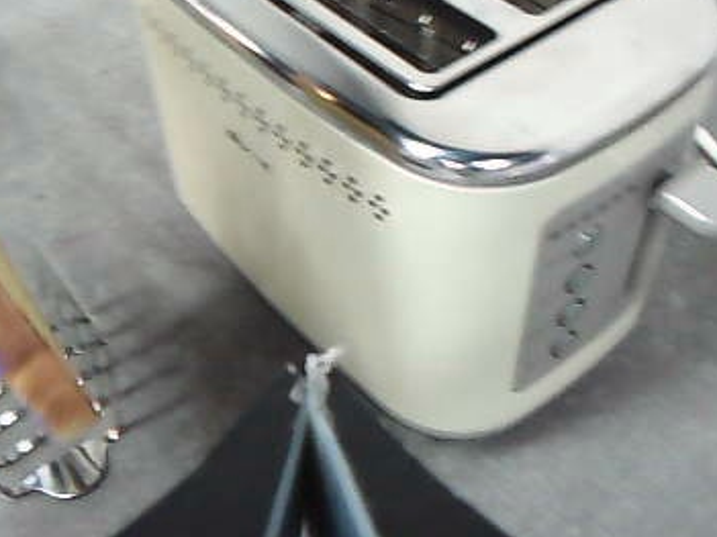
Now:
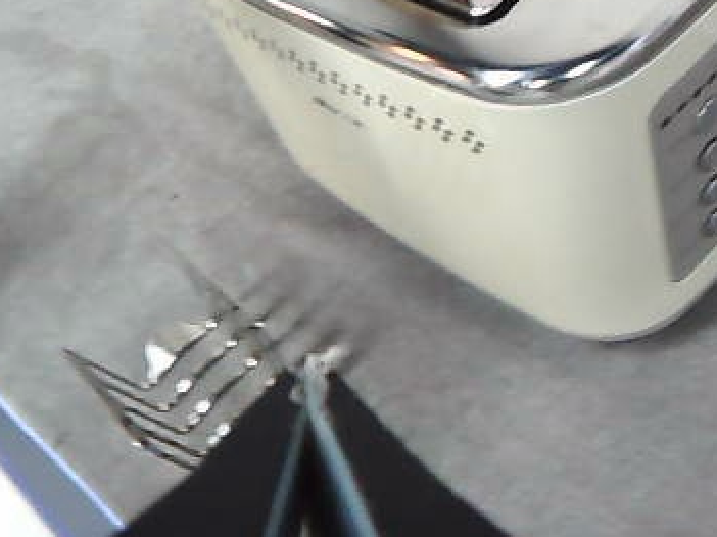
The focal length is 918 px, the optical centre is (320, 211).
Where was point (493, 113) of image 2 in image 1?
[406, 182]
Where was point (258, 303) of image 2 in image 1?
[101, 323]
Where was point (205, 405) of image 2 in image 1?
[10, 416]
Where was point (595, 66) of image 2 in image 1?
[509, 165]
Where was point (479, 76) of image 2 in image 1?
[404, 144]
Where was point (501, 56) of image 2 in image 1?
[429, 131]
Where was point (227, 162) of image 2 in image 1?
[106, 178]
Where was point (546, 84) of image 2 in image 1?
[462, 168]
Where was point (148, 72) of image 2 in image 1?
[45, 70]
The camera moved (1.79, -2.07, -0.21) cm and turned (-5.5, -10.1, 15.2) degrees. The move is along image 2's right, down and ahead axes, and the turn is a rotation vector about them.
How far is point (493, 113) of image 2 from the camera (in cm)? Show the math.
Match in image 1: (406, 182)
Lens distortion: small
Without the rotation = (406, 182) rotated by (5.5, 10.1, -15.2) degrees = (550, 47)
Shift in y = 47 - 113 = -66 px
Pixels from centre = 47 - 211 = -164 px
Depth = (focal length · move down - pixels from centre · move ahead) / shift = (918 · (-2.07) - (-164) · (-0.21)) / (-66) = (-1900.26 - 34.44) / (-66) = -1934.7 / (-66) = 29.3 cm
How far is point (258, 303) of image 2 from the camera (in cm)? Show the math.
Match in image 1: (101, 323)
Lens distortion: small
Without the rotation = (101, 323) rotated by (5.5, 10.1, -15.2) degrees = (290, 264)
Shift in y = 264 - 303 = -39 px
Pixels from centre = 264 - 211 = 53 px
Depth = (focal length · move down - pixels from centre · move ahead) / shift = (918 · (-2.07) - 53 · (-0.21)) / (-39) = (-1900.26 - (-11.13)) / (-39) = -1889.13 / (-39) = 48.4 cm
